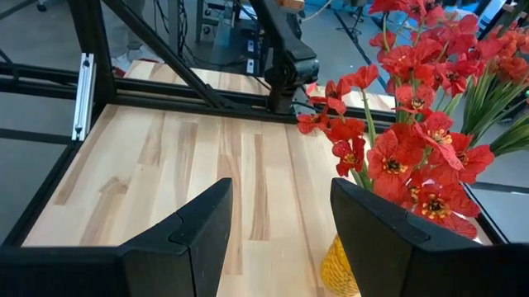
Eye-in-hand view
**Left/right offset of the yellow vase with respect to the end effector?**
Right 8.4 centimetres.

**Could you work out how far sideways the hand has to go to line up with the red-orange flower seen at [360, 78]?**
Right 6.7 centimetres.

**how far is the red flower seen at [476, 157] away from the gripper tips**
14.7 centimetres.

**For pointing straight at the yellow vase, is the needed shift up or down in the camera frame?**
Down.

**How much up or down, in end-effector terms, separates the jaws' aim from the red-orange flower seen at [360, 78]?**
Up 3.1 centimetres.

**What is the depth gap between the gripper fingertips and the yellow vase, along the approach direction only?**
16.6 centimetres.

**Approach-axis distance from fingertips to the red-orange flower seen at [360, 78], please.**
12.3 centimetres.

